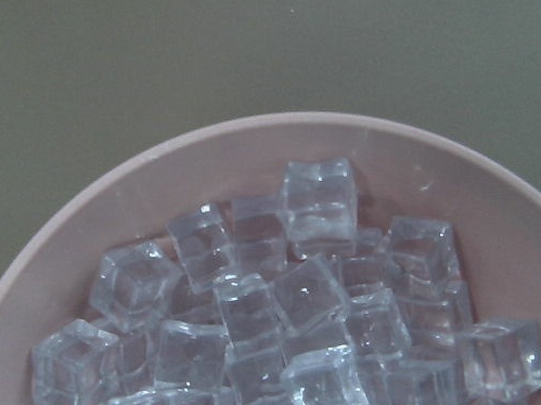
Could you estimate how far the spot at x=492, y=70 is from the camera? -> 25.4 cm
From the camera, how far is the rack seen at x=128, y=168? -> This image doesn't seem to have a rack in it.
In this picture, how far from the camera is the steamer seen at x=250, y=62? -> This photo doesn't show any steamer.
